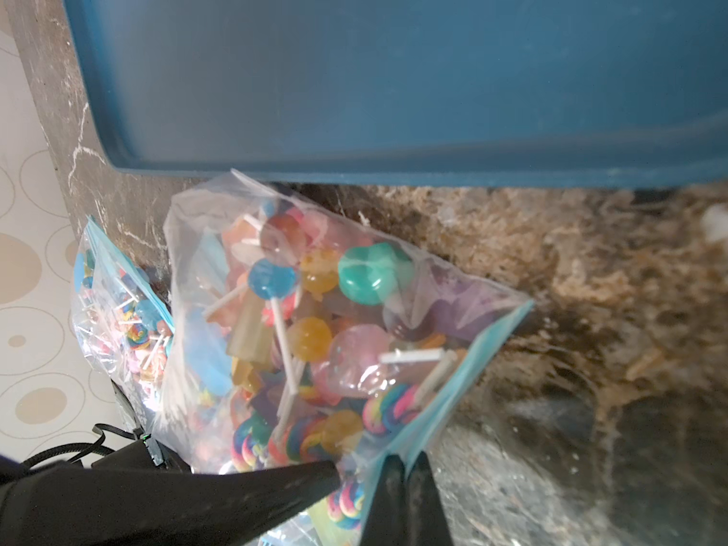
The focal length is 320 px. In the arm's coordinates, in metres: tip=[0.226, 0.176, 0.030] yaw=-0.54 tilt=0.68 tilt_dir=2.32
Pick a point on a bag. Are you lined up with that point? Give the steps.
Bag: at (295, 325)
Going straight down, the gripper lands at: (446, 427)
Offset right in the image ≈ -0.045 m
Offset up in the image ≈ 0.032 m
Image right, in the arm's axes = (cos(yaw), sin(yaw)) = (cos(-0.54), sin(-0.54)) = (0.858, -0.514)
Image up, in the arm's axes = (-sin(yaw), cos(yaw)) = (0.514, 0.858)
Move = offset right × image right + offset up × image up = -0.045 × (0.858, -0.514) + 0.032 × (0.514, 0.858) = (-0.022, 0.051) m
New position = tip + move = (0.226, 0.176) + (-0.022, 0.051) = (0.204, 0.227) m
Distance to move = √((-0.022)² + 0.051²) = 0.056 m
Lined up (within 0.02 m)? 0.056 ≥ 0.02, so no
